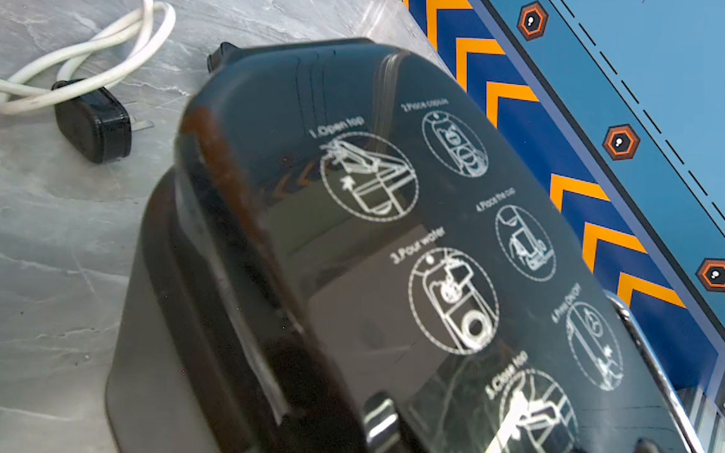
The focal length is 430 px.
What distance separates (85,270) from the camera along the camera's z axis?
0.977 ft

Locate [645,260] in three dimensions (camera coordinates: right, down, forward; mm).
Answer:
(391, 45, 525)

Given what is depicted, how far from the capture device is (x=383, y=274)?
0.311 feet

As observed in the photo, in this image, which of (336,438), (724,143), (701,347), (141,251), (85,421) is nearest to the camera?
(336,438)

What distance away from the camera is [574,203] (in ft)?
1.90

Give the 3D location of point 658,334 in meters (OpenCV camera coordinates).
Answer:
(0.423, 0.147, 0.540)

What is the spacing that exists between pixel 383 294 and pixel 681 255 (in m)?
0.57

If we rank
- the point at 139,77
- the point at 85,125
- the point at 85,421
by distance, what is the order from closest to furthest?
1. the point at 85,421
2. the point at 85,125
3. the point at 139,77

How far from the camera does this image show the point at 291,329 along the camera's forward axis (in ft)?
0.28

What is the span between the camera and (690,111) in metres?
0.43

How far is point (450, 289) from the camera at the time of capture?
0.10 m

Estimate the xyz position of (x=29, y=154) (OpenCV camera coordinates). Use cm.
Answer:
(-20.5, -4.3, 31.7)

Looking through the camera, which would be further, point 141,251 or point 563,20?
point 563,20

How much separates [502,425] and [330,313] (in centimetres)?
4.3

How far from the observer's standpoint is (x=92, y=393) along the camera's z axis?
0.886ft

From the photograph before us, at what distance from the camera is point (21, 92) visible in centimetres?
31.6

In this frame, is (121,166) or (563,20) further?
(563,20)

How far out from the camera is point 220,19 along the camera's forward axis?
1.470 feet

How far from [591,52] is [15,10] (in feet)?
1.84

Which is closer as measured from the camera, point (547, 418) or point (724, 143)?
point (547, 418)

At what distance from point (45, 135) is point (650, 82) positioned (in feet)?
1.90

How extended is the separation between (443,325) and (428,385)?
0.043ft

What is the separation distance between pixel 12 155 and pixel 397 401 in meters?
0.33
